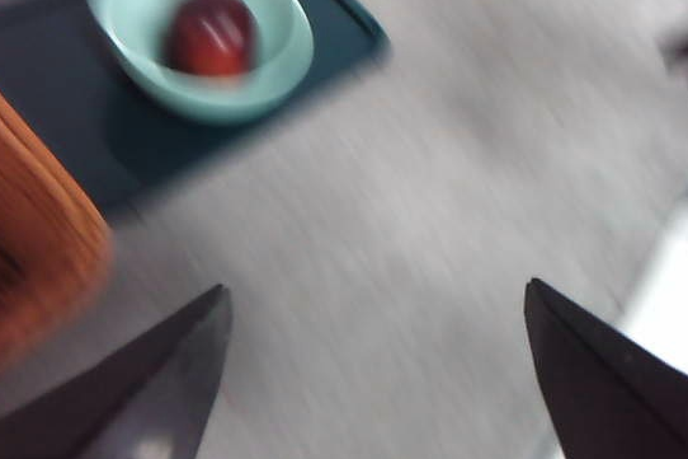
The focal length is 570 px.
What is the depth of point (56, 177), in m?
0.260
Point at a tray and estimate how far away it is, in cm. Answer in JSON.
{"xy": [38, 45], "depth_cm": 36.0}
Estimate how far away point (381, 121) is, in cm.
43.1
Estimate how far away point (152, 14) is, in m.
0.389
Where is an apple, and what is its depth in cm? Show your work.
Position in the image: (211, 34)
Edges: (168, 33), (254, 33)
Span in the image = 254 − 168 = 86 px
Actual span ≈ 5.3 cm
Distance = focal length × actual span / span in the image = 570 × 5.3 / 86 = 35.1 cm
